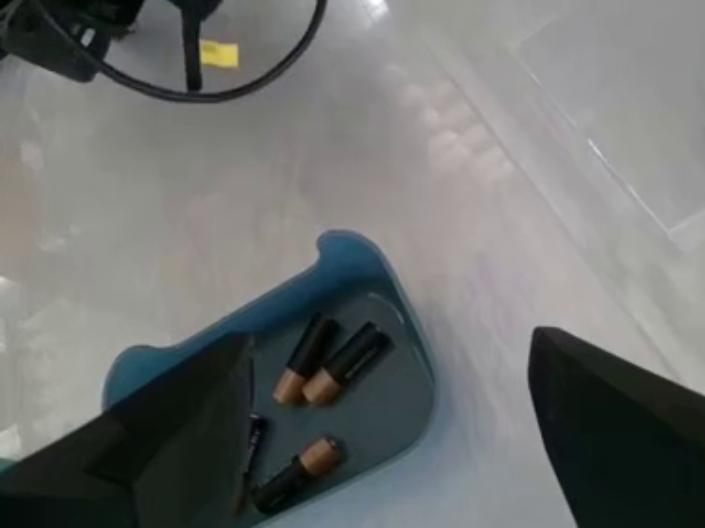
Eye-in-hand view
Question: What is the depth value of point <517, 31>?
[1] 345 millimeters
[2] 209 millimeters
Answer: [1]

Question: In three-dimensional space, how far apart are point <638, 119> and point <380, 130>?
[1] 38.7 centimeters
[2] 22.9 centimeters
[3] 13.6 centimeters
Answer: [3]

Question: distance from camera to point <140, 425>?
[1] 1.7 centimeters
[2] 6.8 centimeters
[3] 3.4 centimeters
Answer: [2]

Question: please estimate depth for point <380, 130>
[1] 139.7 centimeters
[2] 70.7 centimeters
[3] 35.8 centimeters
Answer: [3]

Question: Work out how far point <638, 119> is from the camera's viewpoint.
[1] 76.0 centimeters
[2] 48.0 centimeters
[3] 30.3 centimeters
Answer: [3]

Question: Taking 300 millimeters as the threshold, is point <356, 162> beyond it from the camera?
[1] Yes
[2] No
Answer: [1]

